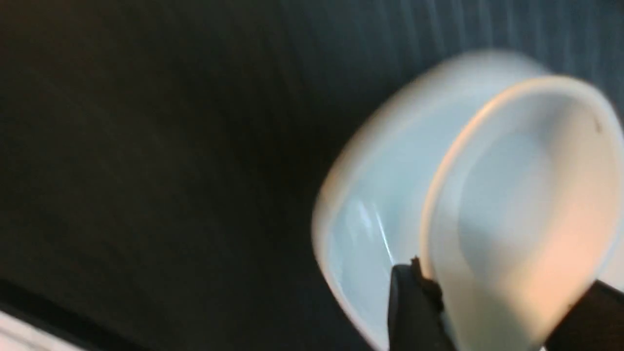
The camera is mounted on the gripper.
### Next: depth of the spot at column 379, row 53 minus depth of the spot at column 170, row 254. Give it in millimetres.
around -40 mm

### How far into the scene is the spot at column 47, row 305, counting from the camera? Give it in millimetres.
around 255 mm

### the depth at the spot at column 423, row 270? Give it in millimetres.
around 107 mm

